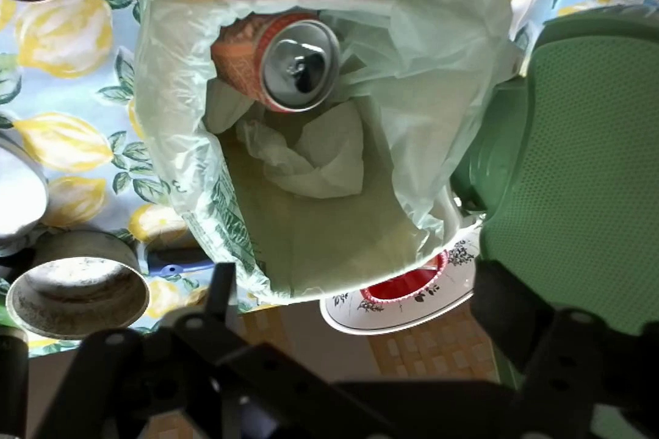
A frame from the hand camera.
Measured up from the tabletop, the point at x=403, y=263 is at 227 mm.
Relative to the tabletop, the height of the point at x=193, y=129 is 208 mm.
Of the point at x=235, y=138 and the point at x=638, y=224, the point at x=235, y=138 is lower.
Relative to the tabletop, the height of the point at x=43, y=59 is 0 mm.
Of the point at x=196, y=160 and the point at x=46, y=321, the point at x=46, y=321 is lower.
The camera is 426 mm above the tabletop.
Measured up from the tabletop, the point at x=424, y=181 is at 224 mm.
